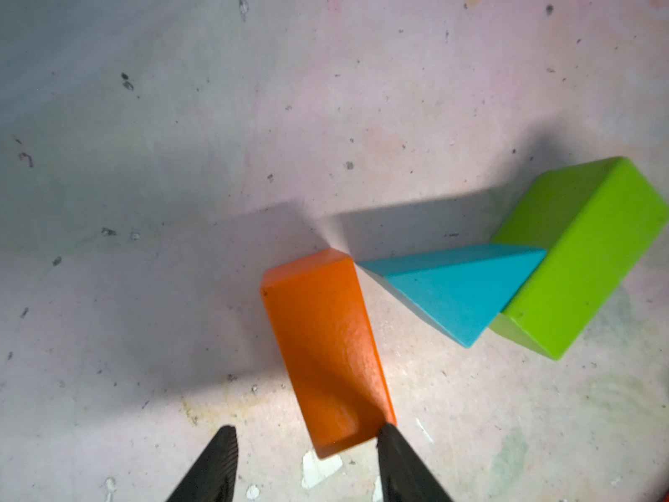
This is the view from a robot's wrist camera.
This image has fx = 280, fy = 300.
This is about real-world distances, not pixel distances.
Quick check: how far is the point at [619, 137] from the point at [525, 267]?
8.2 cm

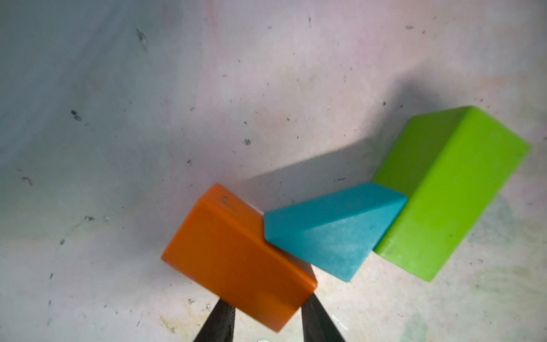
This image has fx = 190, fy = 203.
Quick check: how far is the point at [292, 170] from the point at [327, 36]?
5.8 cm

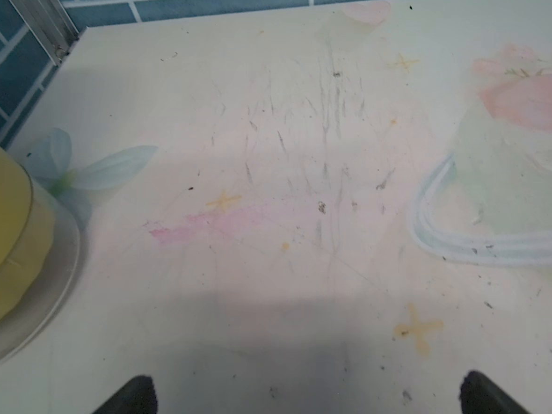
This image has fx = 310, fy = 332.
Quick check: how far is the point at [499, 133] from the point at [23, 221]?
29.0 cm

